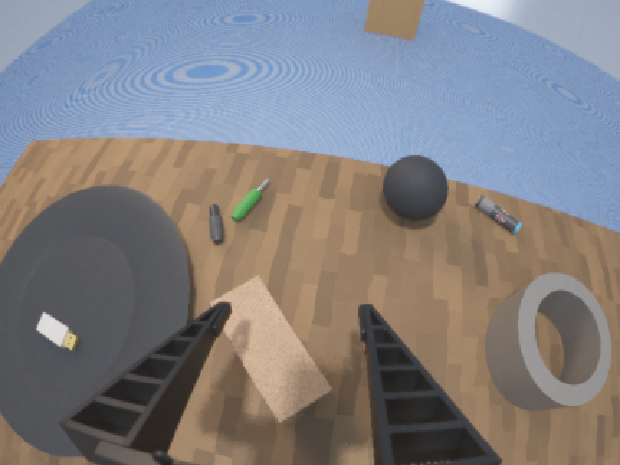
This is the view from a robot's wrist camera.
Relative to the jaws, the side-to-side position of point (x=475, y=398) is 0.13m to the right.
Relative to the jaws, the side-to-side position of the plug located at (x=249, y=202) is 0.05m to the left.
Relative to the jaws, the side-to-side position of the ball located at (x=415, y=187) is 0.08m to the right.
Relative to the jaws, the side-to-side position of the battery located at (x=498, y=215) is 0.18m to the right.
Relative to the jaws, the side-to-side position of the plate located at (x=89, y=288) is 0.19m to the left.
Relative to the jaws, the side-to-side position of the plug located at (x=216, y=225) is 0.08m to the left.
